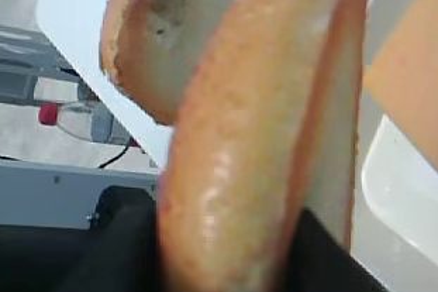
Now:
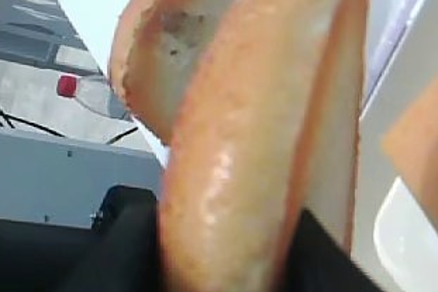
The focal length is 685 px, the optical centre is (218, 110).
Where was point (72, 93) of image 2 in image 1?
[54, 121]
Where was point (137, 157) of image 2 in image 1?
[128, 177]
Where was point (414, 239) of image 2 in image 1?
[399, 184]
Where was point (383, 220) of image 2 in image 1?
[369, 173]
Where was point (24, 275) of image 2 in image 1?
[28, 274]
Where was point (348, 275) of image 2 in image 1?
on the gripper
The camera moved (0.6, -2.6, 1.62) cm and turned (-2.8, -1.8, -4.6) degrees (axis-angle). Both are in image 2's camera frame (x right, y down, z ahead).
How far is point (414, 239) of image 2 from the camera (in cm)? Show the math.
Match in image 1: (399, 184)
Lens distortion: small
Corrected for the turn = (399, 184) rotated by (2.8, 1.8, 4.6) degrees = (416, 166)
Parallax in y = 166 - 239 = -73 px
Pixels from centre = 166 - 110 = 56 px
Depth = (focal length * move down - pixels from centre * move ahead) / parallax = (685 * (-2.6) - 56 * 1.62) / (-73) = (-1781 - 90.72) / (-73) = -1871.72 / (-73) = 25.6 cm
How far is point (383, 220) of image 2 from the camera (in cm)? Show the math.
Match in image 1: (369, 173)
Lens distortion: small
Corrected for the turn = (369, 173) rotated by (2.8, 1.8, 4.6) degrees = (387, 153)
Parallax in y = 153 - 220 = -67 px
Pixels from centre = 153 - 110 = 43 px
Depth = (focal length * move down - pixels from centre * move ahead) / parallax = (685 * (-2.6) - 43 * 1.62) / (-67) = (-1781 - 69.66) / (-67) = -1850.66 / (-67) = 27.6 cm
